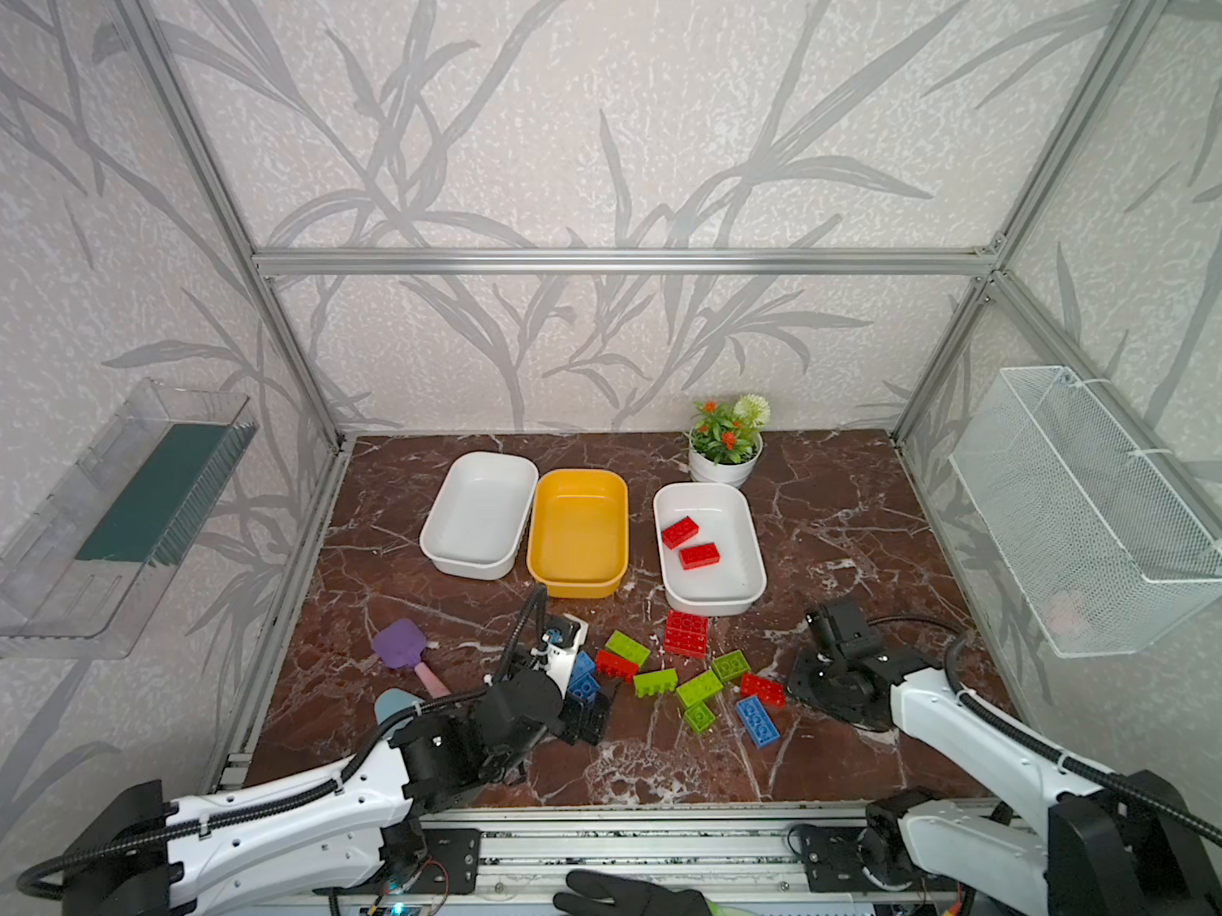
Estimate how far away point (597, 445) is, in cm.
121.7
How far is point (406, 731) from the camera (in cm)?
57.2
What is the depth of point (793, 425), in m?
1.267
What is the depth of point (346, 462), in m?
1.212
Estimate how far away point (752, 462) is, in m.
1.050
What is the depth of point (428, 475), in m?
1.167
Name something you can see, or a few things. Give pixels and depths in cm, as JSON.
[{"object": "green lego square", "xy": [732, 665], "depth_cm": 90.1}, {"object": "small green lego square", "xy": [699, 717], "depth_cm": 85.1}, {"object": "large red lego brick", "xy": [684, 634], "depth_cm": 94.2}, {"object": "red lego brick", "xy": [673, 536], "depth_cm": 103.9}, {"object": "red lego brick", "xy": [607, 663], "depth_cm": 89.4}, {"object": "purple pink toy spatula", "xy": [398, 644], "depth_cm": 94.0}]
